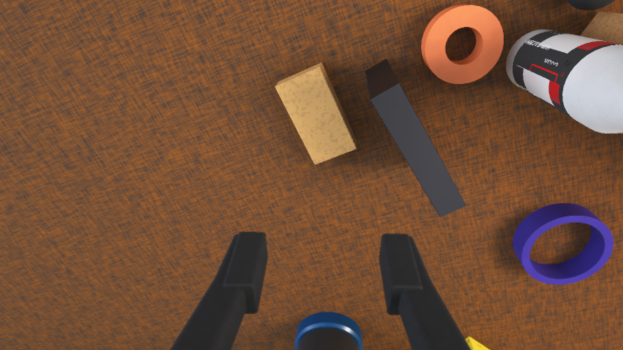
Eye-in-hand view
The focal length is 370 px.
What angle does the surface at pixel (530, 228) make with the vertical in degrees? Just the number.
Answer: 1
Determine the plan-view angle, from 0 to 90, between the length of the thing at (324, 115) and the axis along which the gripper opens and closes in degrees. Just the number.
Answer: 65
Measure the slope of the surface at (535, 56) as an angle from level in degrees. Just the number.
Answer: 90
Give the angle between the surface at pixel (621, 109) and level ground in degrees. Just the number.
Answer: 67
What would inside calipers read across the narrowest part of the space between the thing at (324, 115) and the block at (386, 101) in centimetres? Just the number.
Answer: 3.5
